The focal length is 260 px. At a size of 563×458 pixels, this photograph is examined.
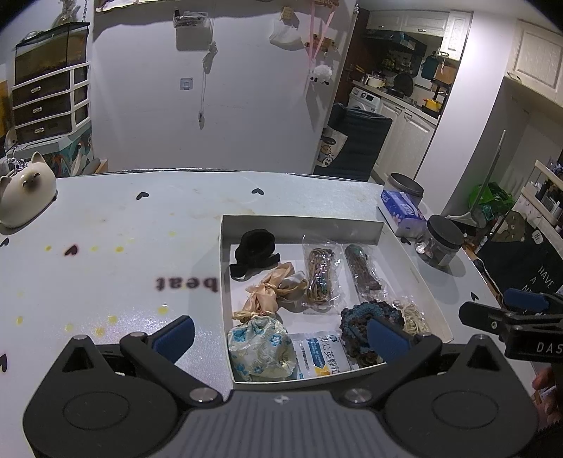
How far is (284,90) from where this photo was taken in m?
1.02

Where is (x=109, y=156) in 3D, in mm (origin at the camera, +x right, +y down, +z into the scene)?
(-854, -503, 1037)

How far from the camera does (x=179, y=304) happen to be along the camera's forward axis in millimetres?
347

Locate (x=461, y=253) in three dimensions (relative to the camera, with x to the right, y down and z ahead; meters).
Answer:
(0.479, -0.010, 0.577)

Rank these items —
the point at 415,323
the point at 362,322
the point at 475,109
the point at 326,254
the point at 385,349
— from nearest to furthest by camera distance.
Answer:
1. the point at 385,349
2. the point at 362,322
3. the point at 415,323
4. the point at 326,254
5. the point at 475,109

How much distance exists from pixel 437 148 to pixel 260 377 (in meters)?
2.07

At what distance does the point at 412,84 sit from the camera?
2.24 meters

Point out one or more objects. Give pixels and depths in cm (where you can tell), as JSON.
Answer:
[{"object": "shallow white tray", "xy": [225, 275]}, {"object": "peach ribbon bow", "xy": [270, 288], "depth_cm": 35.8}, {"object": "floral pouch", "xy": [259, 347], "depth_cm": 26.9}, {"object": "black band", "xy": [255, 246]}, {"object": "cat-shaped ceramic", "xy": [24, 197]}, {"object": "wipes packet", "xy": [322, 354], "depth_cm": 32.2}]

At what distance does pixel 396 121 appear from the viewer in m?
2.07

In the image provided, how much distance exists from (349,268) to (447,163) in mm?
1709

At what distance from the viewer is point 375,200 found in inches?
26.27

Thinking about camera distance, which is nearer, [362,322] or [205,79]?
[362,322]

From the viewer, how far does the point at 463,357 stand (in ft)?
0.22

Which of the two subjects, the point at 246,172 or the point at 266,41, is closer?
the point at 246,172

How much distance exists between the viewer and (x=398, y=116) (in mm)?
2023

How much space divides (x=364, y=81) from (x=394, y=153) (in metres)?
1.11

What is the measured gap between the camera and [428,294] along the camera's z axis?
0.38 metres

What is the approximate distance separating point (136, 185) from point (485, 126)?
191.5 centimetres
